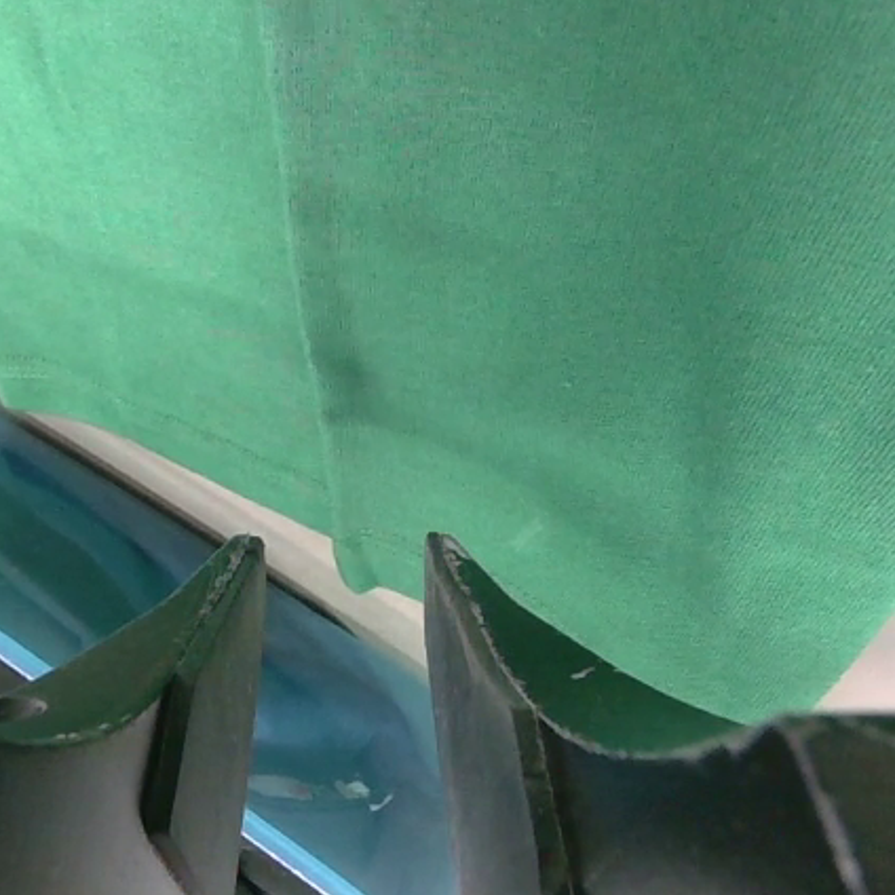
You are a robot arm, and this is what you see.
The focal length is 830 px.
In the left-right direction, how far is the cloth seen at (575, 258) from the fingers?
right: 35 millimetres
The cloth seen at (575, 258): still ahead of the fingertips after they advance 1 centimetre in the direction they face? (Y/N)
Y
